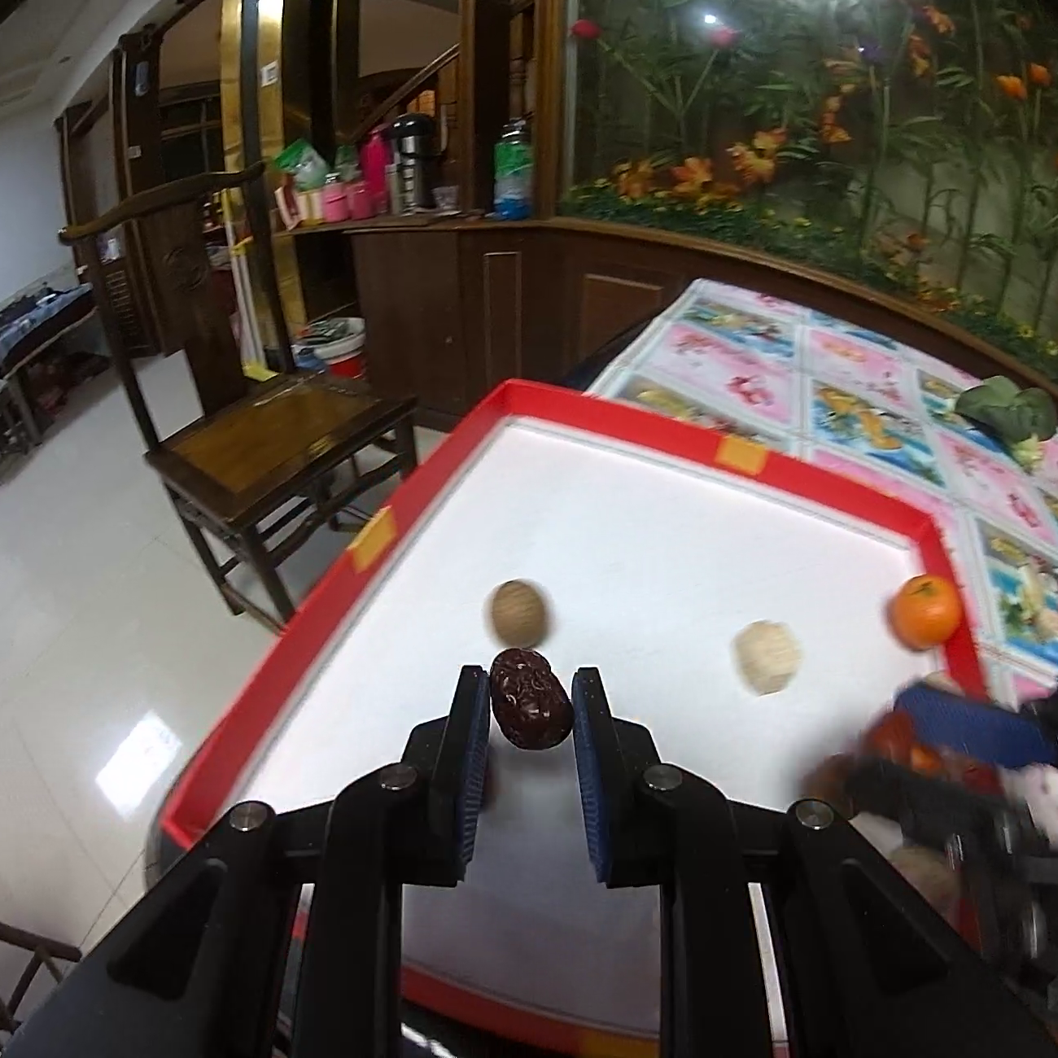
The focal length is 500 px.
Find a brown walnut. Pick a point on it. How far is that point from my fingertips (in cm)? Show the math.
Where the fingertips would meet: at (529, 682), depth ≈ 13.1 cm
Brown walnut: at (522, 613), depth ≈ 16.7 cm
Ahead = object depth − fingertip depth = 16.7 − 13.1 = 3.6 cm
Right of the fingertips ≈ -0.2 cm
Down from the fingertips ≈ -1.4 cm
Straight-line distance = √(ahead² + right² + down²) = √(3.6² + (-0.2)² + (-1.4)²) = 3.9 cm
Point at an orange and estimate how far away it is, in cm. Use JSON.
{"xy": [924, 609], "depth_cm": 17.1}
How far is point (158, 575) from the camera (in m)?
1.20
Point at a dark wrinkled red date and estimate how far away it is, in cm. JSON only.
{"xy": [531, 708], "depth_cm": 11.3}
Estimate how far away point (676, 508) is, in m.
0.24
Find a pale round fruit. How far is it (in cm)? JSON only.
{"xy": [767, 658], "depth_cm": 16.2}
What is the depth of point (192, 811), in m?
0.11
